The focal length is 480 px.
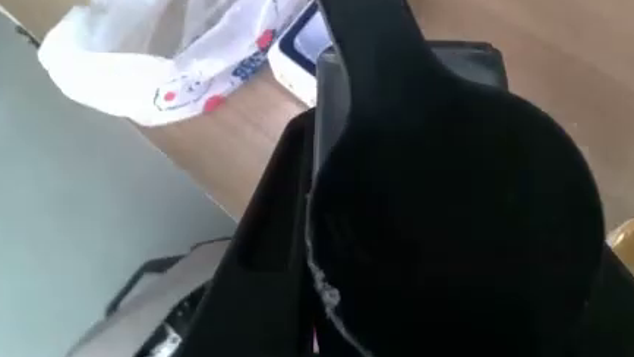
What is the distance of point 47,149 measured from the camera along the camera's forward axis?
1452mm

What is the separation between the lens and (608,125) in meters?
0.47

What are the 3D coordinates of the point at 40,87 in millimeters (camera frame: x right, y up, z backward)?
(-853, 286, -1528)

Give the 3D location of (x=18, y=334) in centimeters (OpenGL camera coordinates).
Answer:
(-75.8, -39.6, -130.0)

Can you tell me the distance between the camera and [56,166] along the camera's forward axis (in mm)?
1431

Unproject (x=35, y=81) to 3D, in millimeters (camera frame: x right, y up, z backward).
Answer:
(-872, 306, -1538)

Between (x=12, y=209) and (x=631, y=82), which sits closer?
(x=631, y=82)

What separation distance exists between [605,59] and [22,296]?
1.44 m

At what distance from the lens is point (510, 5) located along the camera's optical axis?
1.722ft

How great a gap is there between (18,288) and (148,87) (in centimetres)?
109.6

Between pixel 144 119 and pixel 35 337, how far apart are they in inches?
40.23

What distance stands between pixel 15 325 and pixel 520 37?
1.39 metres

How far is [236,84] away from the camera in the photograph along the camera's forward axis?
54.5 cm

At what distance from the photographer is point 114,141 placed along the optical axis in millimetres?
1421

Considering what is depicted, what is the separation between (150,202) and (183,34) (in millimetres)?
849

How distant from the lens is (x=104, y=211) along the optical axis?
53.48 inches

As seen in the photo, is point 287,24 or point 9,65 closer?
point 287,24

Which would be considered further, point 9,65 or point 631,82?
point 9,65

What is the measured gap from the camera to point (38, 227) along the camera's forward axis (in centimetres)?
137.9

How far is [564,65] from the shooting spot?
493 millimetres

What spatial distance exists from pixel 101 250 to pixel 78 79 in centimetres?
92.9
